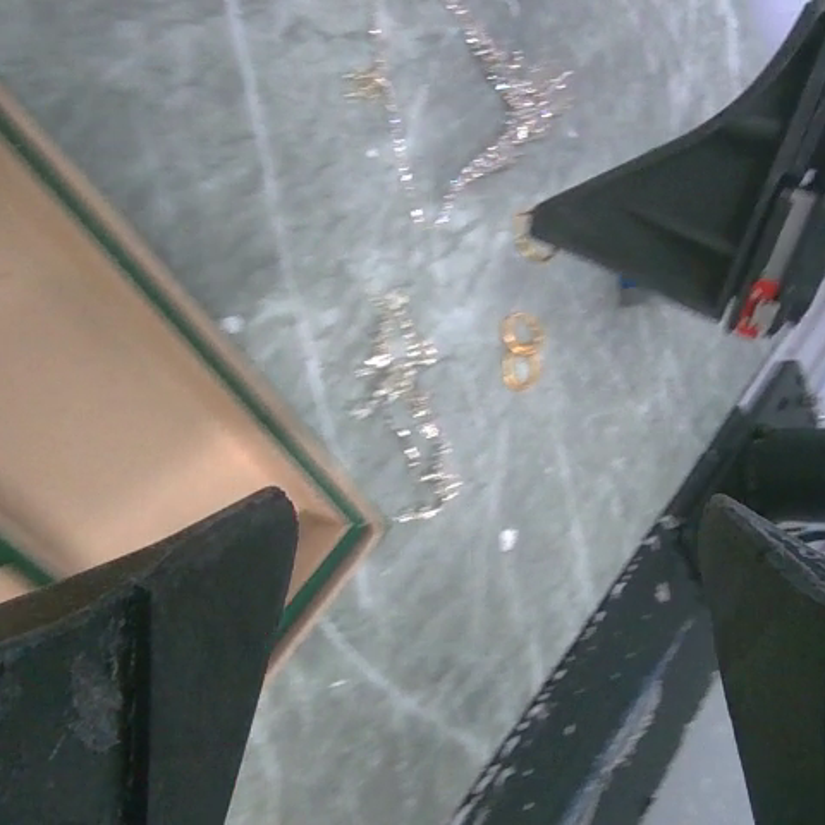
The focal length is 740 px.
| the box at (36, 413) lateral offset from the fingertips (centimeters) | 11.7 left |
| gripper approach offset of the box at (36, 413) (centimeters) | 3.6 |
